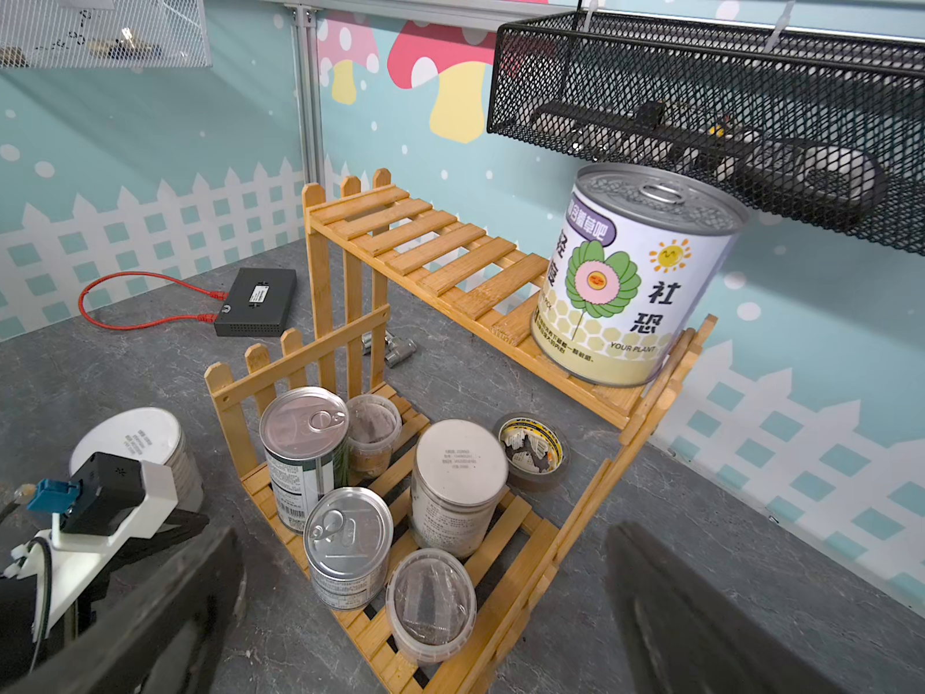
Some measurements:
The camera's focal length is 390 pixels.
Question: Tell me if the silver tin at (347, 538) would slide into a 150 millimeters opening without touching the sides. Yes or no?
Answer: Yes

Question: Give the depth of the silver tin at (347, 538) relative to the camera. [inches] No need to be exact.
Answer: Maybe 13 inches.

